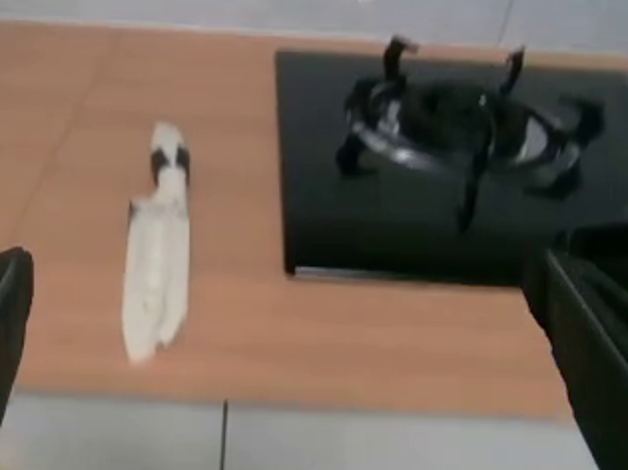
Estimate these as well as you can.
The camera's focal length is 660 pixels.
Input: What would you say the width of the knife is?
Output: Roughly 3.9 centimetres
